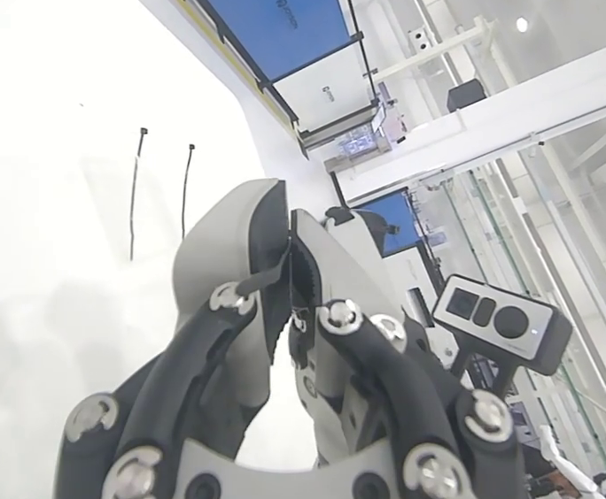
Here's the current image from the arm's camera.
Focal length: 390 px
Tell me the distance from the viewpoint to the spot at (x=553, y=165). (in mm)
About 4222 mm.
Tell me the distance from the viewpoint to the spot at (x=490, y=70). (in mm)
About 4158 mm.
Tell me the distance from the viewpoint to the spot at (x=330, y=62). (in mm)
About 2457 mm.
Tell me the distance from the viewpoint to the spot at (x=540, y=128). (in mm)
About 2832 mm.
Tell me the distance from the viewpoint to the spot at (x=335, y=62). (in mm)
About 2472 mm.
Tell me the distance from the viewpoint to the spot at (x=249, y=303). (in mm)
About 95 mm.
